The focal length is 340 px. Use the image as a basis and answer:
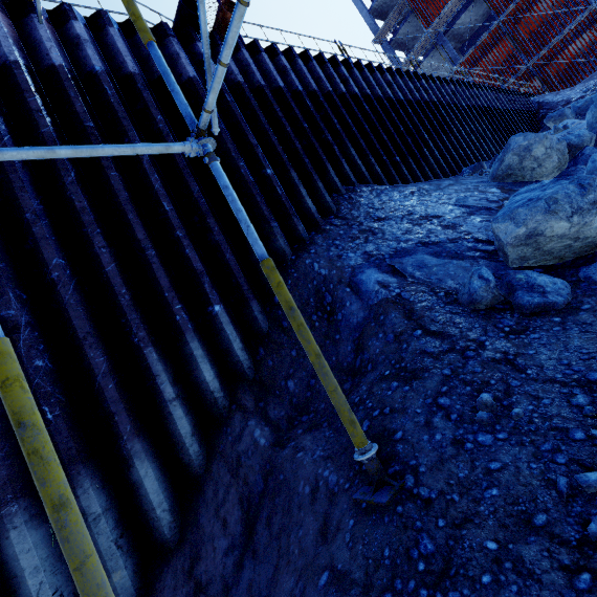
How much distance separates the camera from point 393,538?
1.83m

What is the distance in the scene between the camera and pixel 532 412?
80.0 inches

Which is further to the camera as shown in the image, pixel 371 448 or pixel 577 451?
pixel 371 448

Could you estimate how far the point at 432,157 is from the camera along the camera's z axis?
31.1ft

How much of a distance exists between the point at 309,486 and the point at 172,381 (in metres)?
2.03

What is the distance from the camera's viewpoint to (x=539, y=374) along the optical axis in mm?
2274

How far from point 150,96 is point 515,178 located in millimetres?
6651

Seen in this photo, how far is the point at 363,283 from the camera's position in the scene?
170 inches

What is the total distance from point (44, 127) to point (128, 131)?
98 centimetres

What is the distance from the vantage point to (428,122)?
10.2 meters

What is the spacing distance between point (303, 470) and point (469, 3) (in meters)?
37.5

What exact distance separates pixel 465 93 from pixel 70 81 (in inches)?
528

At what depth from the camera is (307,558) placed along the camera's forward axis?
89.5 inches

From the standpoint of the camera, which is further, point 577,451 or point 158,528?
point 158,528

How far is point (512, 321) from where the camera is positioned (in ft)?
9.57

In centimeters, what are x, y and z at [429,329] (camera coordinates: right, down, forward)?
(128, 30, 324)

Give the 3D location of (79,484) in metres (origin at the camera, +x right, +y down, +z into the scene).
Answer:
(-2.03, 1.73, 3.12)

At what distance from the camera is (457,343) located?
9.60 feet

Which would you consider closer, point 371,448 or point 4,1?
point 371,448

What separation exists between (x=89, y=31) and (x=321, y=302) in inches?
219

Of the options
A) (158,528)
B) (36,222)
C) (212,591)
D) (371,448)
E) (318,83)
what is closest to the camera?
(371,448)

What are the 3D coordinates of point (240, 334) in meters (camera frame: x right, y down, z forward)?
(-0.79, 0.50, 4.56)

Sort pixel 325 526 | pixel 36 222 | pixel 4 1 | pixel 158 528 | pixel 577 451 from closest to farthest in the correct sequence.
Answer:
1. pixel 577 451
2. pixel 325 526
3. pixel 158 528
4. pixel 36 222
5. pixel 4 1
